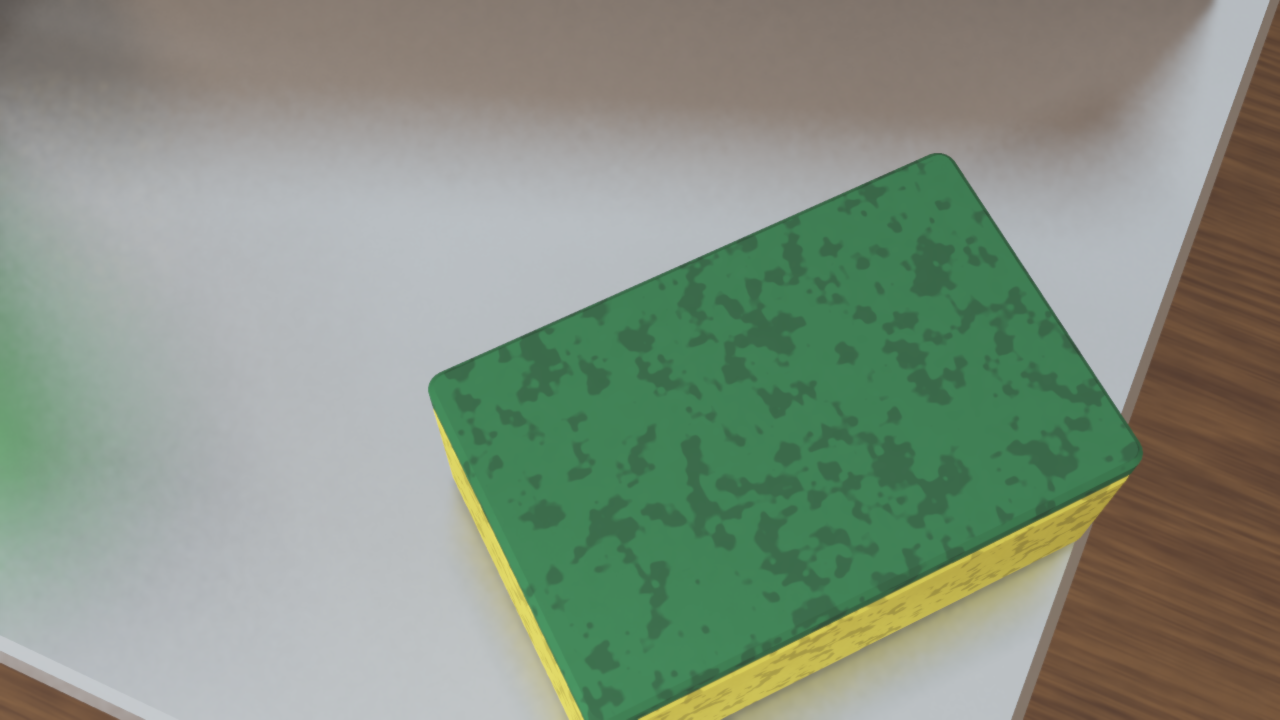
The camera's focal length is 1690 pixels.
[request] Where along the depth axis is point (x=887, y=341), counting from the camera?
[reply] 25.3 cm
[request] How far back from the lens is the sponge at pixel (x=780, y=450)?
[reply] 24.6 cm
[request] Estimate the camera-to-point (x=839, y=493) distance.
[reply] 24.3 cm
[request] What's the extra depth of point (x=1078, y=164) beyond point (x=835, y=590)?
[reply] 7.2 cm
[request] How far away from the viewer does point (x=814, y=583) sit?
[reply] 23.8 cm
